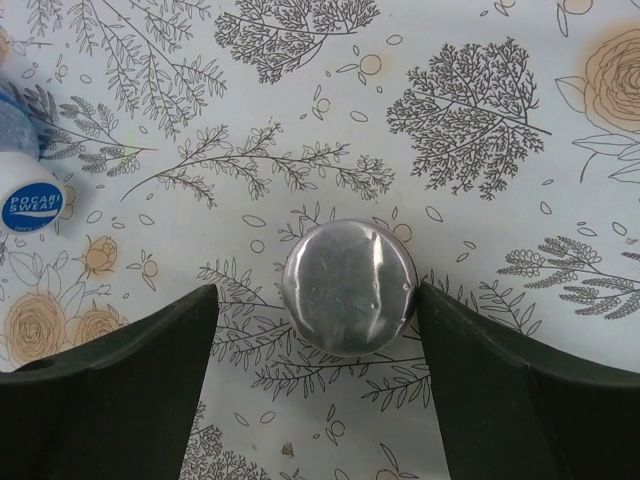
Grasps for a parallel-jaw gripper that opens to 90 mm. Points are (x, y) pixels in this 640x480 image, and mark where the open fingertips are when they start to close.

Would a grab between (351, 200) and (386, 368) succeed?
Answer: Yes

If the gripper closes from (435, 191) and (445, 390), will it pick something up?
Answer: No

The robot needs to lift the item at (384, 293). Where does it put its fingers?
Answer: [[329, 196], [368, 381]]

